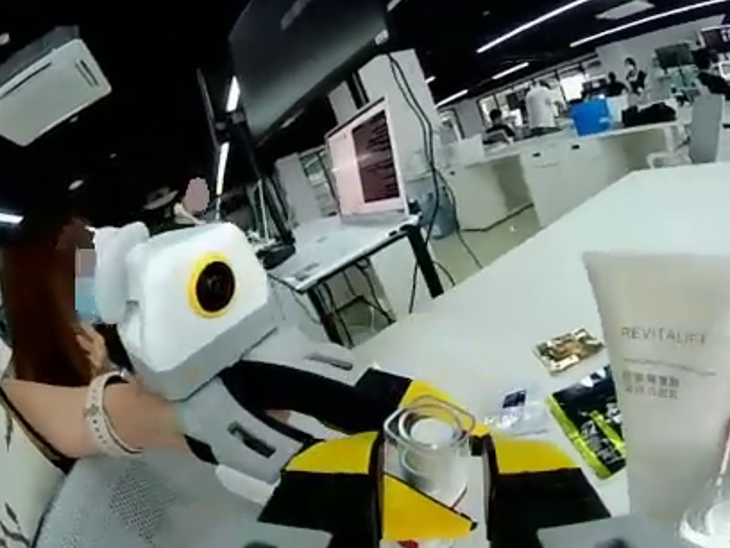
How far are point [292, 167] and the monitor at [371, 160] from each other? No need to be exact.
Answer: Looks like 5.35 metres.
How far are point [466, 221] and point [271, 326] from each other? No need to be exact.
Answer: Looks like 3.86 metres.
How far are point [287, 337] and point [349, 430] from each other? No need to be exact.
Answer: Looks like 0.06 metres.
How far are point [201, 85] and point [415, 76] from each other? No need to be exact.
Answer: Looks like 3.91 metres.
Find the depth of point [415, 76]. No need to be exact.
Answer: Close to 4.43 metres.
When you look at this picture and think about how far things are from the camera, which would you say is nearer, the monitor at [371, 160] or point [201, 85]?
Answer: The nearer one is the monitor at [371, 160].
